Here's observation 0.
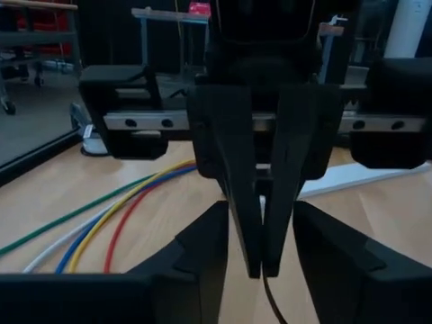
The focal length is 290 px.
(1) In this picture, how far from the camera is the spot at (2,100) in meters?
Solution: Around 2.825 meters.
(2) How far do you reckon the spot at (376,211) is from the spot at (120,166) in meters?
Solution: Around 0.377 meters, point to point.
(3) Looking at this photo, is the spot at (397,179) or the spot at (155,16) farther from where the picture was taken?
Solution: I think the spot at (155,16).
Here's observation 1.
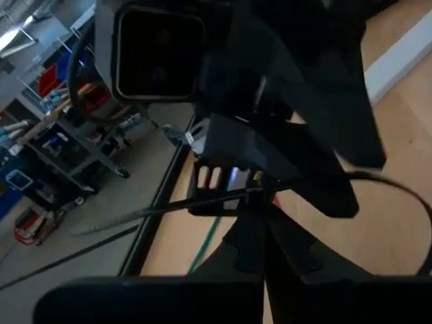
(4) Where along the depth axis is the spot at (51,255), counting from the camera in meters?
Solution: Looks like 2.925 meters.
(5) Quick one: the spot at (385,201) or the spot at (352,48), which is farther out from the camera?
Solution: That would be the spot at (385,201).
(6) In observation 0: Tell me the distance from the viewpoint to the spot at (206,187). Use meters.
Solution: Maybe 0.414 meters.
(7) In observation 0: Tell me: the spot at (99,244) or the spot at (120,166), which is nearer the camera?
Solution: The spot at (99,244) is in front.
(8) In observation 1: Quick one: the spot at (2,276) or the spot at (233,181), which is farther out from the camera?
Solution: That would be the spot at (2,276).
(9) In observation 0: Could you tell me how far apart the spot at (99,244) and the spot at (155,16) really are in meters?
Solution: About 2.408 meters.
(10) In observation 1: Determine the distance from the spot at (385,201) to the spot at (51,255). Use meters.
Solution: My estimate is 3.327 meters.
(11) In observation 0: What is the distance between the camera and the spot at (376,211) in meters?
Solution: About 0.377 meters.
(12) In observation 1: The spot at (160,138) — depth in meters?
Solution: 3.502 meters from the camera.
